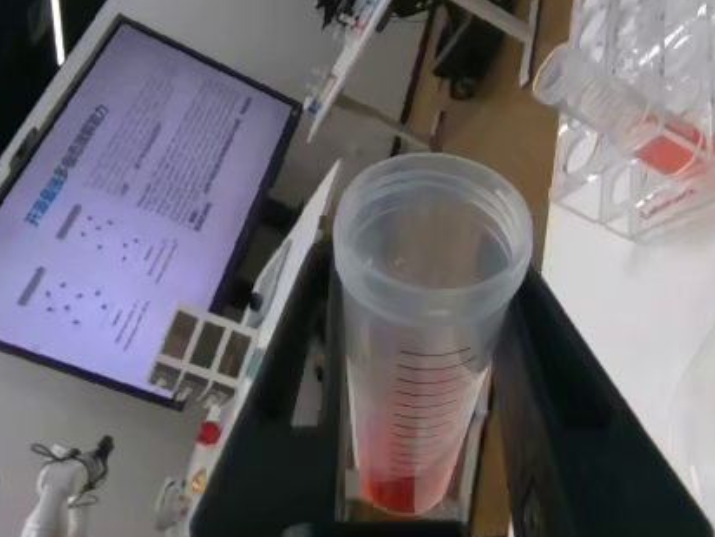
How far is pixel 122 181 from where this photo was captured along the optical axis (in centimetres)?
282.5

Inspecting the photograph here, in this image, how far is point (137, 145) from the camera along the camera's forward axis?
2.911 metres

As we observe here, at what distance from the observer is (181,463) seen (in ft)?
9.223

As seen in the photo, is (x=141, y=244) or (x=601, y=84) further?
(x=141, y=244)

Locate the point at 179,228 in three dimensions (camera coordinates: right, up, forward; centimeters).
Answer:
(-90.4, 20.3, 286.7)

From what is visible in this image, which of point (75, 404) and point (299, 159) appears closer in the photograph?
point (75, 404)

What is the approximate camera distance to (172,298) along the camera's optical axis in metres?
2.754

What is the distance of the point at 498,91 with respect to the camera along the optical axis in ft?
8.800

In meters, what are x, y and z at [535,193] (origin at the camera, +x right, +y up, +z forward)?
(0.630, 0.264, 1.981)

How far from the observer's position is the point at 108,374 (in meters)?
2.552

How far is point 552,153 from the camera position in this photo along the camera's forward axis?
77.69 inches

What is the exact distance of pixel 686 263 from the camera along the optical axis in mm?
316

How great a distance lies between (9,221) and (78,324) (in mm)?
574

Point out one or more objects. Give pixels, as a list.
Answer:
- tube (426, 341)

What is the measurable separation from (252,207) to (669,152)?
284.1 cm

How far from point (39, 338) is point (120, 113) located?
1205mm

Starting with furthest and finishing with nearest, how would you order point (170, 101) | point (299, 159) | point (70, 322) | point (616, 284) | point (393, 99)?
1. point (393, 99)
2. point (299, 159)
3. point (170, 101)
4. point (70, 322)
5. point (616, 284)

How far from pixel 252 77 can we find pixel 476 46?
4.766 feet
